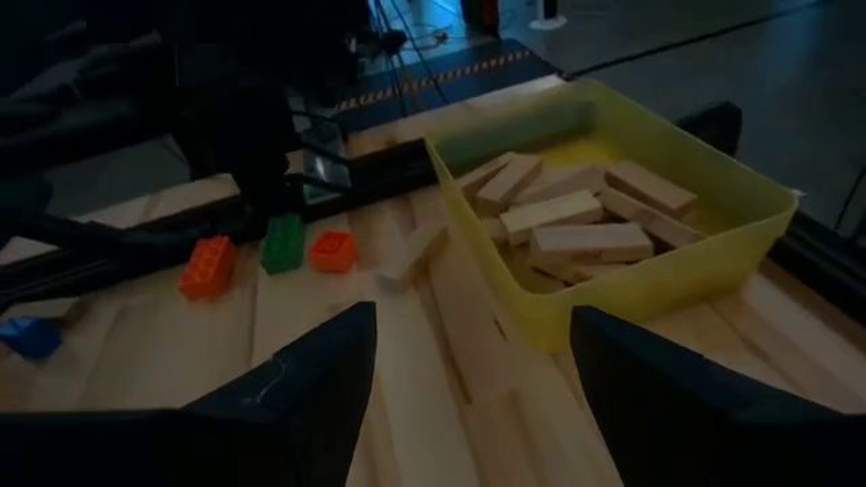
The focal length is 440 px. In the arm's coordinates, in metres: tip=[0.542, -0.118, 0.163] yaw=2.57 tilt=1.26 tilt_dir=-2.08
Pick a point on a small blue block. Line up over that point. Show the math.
Small blue block: at (31, 337)
Where the gripper would land: below the picture
Error right in the picture ≈ -0.390 m
Error up in the picture ≈ 0.165 m
Picture right, in the arm's axes = (cos(yaw), sin(yaw)) = (cos(2.57), sin(2.57)) = (-0.841, 0.541)
Picture up, in the arm's axes = (-sin(yaw), cos(yaw)) = (-0.541, -0.841)
Move = error right * picture right + error up * picture up = -0.390 * (-0.841, 0.541) + 0.165 * (-0.541, -0.841) = (0.239, -0.350) m
Goal = tip + move = (0.542, -0.118) + (0.239, -0.350) = (0.781, -0.468) m
Distance to move = sqrt(0.239^2 + (-0.350)^2) = 0.424 m
Already lined up (within 0.02 m)? 0.424 >= 0.02, so no
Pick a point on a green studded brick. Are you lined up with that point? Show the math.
Green studded brick: at (284, 238)
Where the gripper would land: below the picture
Error right in the picture ≈ -0.190 m
Error up in the picture ≈ 0.260 m
Picture right, in the arm's axes = (cos(yaw), sin(yaw)) = (cos(2.57), sin(2.57)) = (-0.841, 0.541)
Picture up, in the arm's axes = (-sin(yaw), cos(yaw)) = (-0.541, -0.841)
Move = error right * picture right + error up * picture up = -0.190 * (-0.841, 0.541) + 0.260 * (-0.541, -0.841) = (0.019, -0.321) m
Goal = tip + move = (0.542, -0.118) + (0.019, -0.321) = (0.561, -0.439) m
Distance to move = sqrt(0.019^2 + (-0.321)^2) = 0.322 m
Lined up (within 0.02 m)? 0.322 >= 0.02, so no
